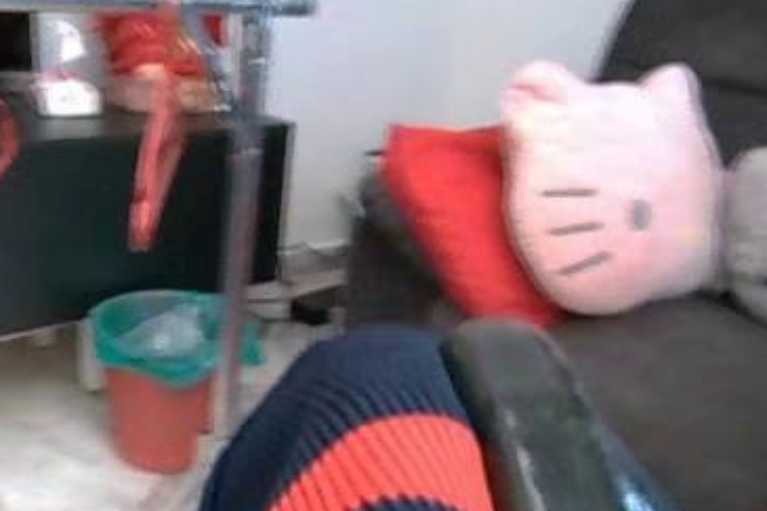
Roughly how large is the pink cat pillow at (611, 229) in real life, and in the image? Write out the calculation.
True span: about 32.5 cm
Edges: (611, 85), (611, 312)
Span in the image = 312 - 85 = 227 px
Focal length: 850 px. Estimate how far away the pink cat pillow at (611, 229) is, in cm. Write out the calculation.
Depth = focal length * true span / span in the image = 850 * 32.5 / 227 = 121.7 cm
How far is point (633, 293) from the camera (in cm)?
116.5
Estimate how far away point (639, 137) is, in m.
1.17
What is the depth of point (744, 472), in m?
1.01
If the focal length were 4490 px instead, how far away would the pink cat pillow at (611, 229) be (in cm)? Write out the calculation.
Depth = focal length * true span / span in the image = 4490 * 32.5 / 227 = 642.8 cm
